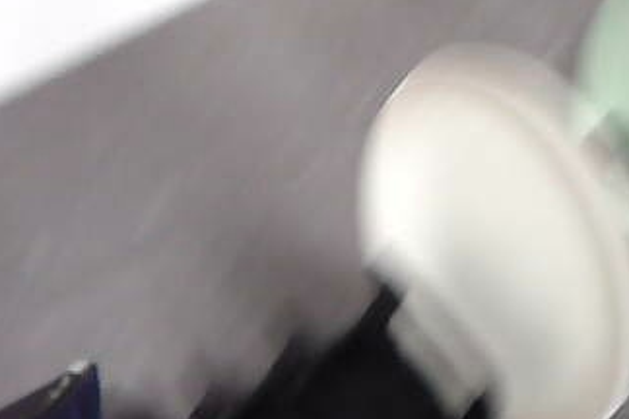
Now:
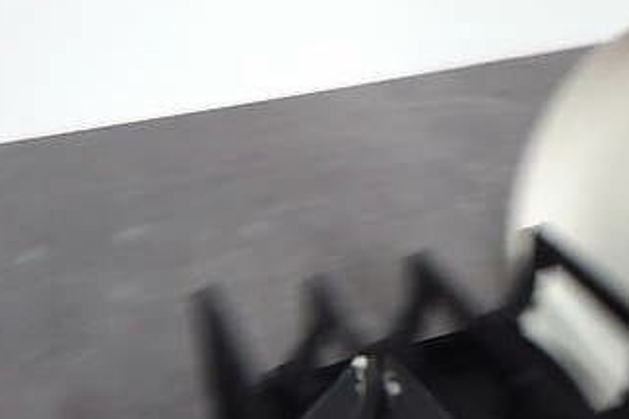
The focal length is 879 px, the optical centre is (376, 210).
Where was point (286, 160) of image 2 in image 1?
[167, 115]
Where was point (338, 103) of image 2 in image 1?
[209, 14]
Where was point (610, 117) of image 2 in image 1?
[426, 136]
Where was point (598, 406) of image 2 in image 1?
[448, 415]
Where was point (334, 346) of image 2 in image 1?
[232, 371]
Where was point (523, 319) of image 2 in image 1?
[385, 324]
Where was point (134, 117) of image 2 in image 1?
[13, 80]
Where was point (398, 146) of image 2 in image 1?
[273, 71]
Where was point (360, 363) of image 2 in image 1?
on the gripper
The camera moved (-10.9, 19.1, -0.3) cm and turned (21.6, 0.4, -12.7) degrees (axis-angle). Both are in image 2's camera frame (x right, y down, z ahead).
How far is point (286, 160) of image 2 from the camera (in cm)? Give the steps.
Same point in image 1: (167, 115)
Lens distortion: small
Without the rotation = (167, 115) rotated by (-21.6, -0.4, 12.7) degrees = (145, 403)
Parallax in y = 403 - 160 = 243 px
Pixels from centre = 403 - 210 = 193 px
Depth = (focal length * move down - pixels from centre * move ahead) / parallax = (879 * 19.1 - 193 * (-0.3)) / 243 = (16788.9 - (-57.9)) / 243 = 16846.8 / 243 = 69.3 cm
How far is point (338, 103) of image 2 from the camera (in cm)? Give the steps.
Same point in image 1: (209, 14)
Lens distortion: small
Without the rotation = (209, 14) rotated by (-21.6, -0.4, 12.7) degrees = (216, 315)
Parallax in y = 315 - 103 = 212 px
Pixels from centre = 315 - 210 = 105 px
Depth = (focal length * move down - pixels from centre * move ahead) / parallax = (879 * 19.1 - 105 * (-0.3)) / 212 = (16788.9 - (-31.5)) / 212 = 16820.4 / 212 = 79.3 cm
